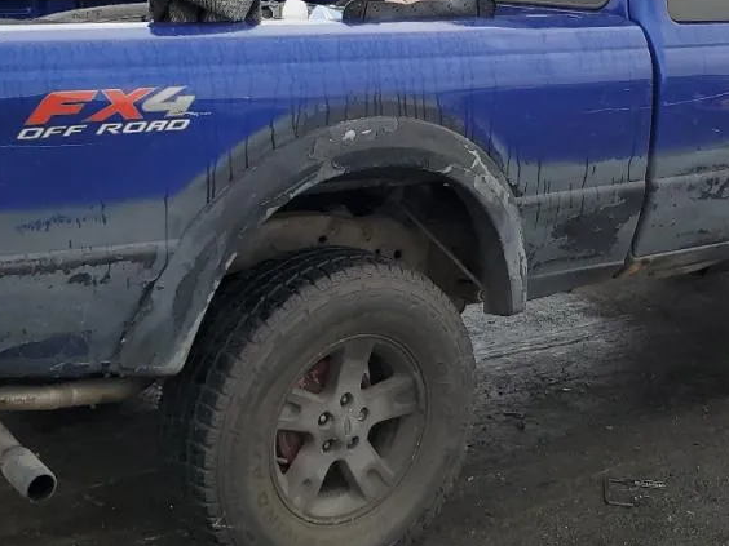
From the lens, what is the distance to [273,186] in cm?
316

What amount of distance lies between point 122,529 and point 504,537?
3.74 ft

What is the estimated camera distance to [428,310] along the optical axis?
3.49 metres

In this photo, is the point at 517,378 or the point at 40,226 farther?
the point at 517,378

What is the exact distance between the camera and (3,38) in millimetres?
2830

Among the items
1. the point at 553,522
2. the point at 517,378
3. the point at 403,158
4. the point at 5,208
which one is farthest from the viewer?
the point at 517,378

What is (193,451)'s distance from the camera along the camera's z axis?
322 cm

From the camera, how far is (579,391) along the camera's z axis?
5.03 m

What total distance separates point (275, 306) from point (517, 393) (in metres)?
1.97

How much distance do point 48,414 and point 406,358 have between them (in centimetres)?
163

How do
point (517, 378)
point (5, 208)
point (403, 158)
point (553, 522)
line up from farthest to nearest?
point (517, 378) → point (553, 522) → point (403, 158) → point (5, 208)

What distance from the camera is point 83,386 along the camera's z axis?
319cm

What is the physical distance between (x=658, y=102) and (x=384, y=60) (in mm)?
1003

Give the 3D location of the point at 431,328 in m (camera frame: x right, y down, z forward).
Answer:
(0.19, 0.15, 3.51)

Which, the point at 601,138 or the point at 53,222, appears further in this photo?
the point at 601,138

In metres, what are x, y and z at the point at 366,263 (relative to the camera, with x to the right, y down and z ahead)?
(0.01, -0.03, 3.44)

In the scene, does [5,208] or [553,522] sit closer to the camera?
[5,208]

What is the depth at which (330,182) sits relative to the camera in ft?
11.1

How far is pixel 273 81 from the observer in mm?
3147

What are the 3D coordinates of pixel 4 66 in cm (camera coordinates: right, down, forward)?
(-79, -45, 278)

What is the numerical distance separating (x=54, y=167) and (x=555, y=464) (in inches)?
86.7

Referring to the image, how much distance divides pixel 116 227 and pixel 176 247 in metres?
0.16

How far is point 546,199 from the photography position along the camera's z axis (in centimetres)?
372
